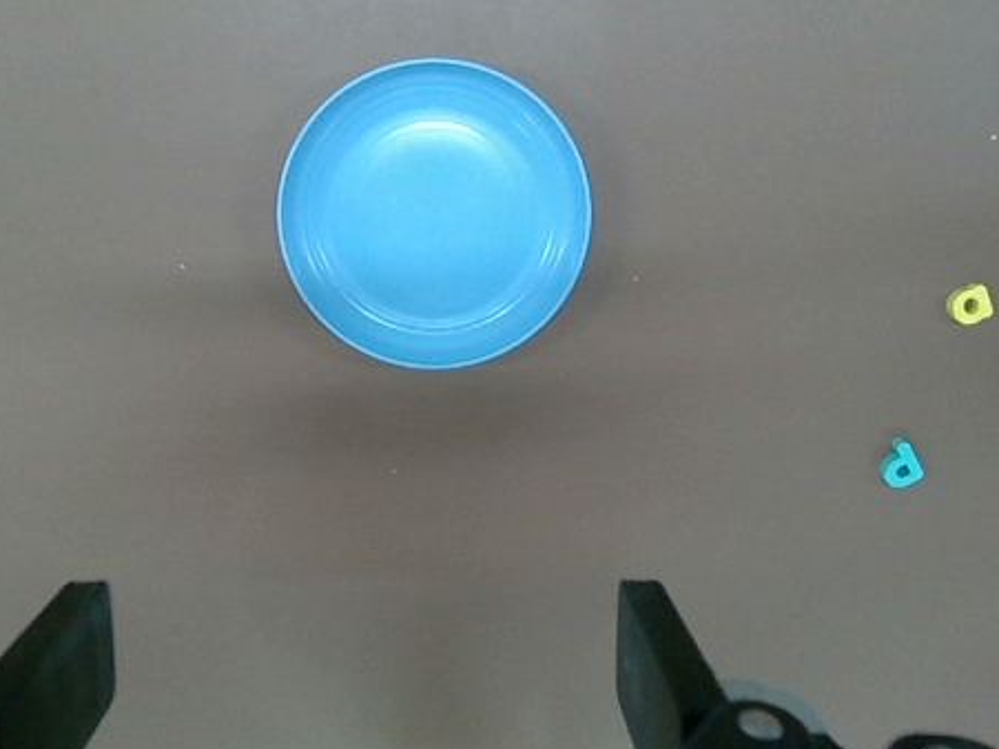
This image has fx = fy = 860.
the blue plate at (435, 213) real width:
0.200 m.
